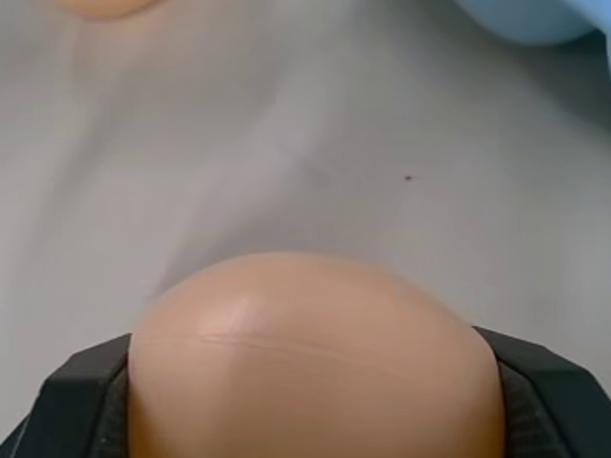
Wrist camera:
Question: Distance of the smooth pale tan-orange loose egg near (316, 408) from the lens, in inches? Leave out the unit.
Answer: 2.9

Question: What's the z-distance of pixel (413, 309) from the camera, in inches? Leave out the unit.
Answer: 3.1

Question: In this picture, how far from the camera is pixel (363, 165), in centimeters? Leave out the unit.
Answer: 13.6

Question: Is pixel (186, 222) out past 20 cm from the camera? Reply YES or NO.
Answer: NO

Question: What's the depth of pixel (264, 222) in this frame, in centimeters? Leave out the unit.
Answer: 13.0

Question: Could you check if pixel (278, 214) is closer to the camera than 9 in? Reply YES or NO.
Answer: YES

